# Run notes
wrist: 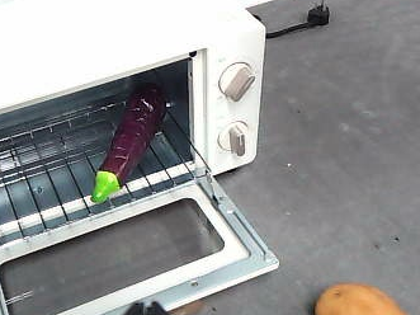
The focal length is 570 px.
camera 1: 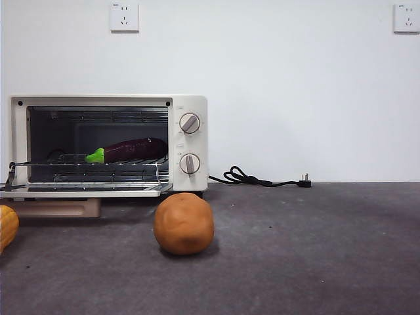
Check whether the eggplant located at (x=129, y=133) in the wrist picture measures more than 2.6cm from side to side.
Yes

